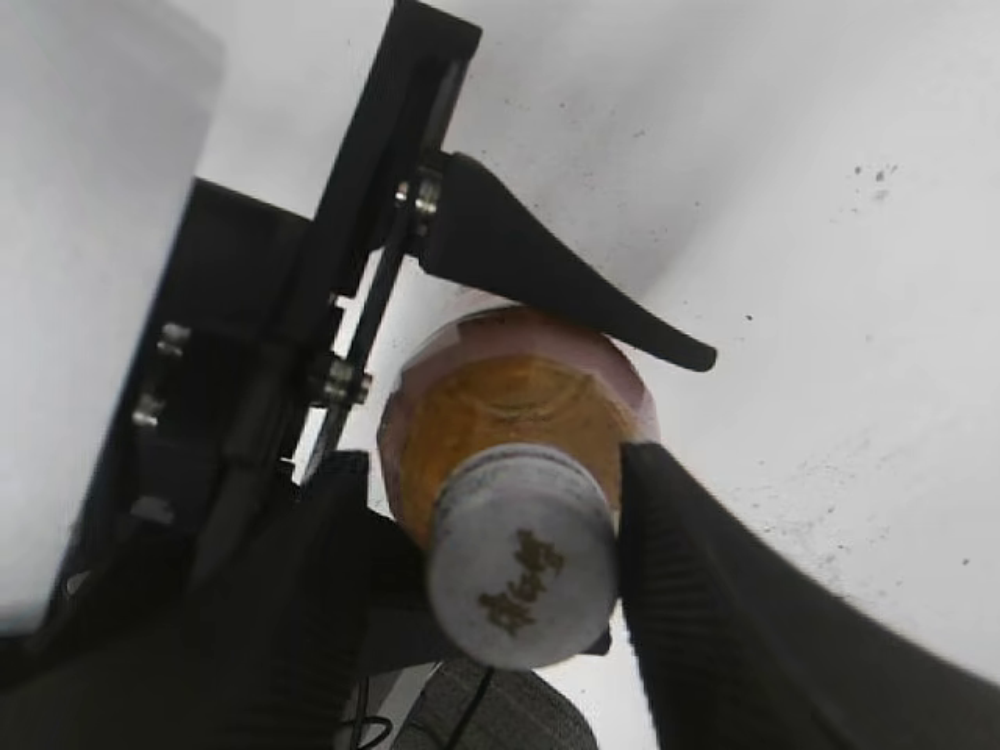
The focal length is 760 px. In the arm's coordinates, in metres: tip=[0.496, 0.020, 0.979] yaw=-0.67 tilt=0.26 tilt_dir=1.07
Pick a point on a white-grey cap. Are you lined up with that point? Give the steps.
White-grey cap: pixel (519, 571)
Where the gripper would land: (496, 506)
Offset right in the picture ≈ 0.004 m
Offset up in the picture ≈ -0.005 m
Picture right, in the arm's axes = (cos(yaw), sin(yaw)) = (cos(-0.67), sin(-0.67)) = (0.784, -0.621)
Picture up, in the arm's axes = (-sin(yaw), cos(yaw)) = (0.621, 0.784)
Move = offset right × picture right + offset up × picture up = 0.004 × (0.784, -0.621) + (-0.005) × (0.621, 0.784) = (0.000, -0.006) m
New position = tip + move = (0.496, 0.020) + (0.000, -0.006) = (0.496, 0.014) m
Distance to move = √(0.000² + (-0.006)²) = 0.006 m
Lined up (within 0.02 m)? 0.006 < 0.02, so yes
